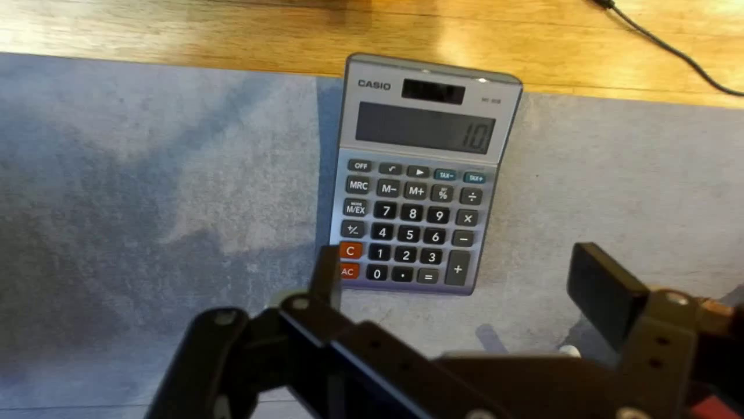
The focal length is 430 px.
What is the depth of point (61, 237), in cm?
26.0
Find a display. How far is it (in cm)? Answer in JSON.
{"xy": [391, 124], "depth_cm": 25.0}
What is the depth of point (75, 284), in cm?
26.8
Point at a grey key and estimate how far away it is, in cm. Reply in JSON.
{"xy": [458, 263], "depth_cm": 28.1}
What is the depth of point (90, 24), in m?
0.239
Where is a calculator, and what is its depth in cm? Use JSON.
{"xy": [427, 112], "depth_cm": 24.8}
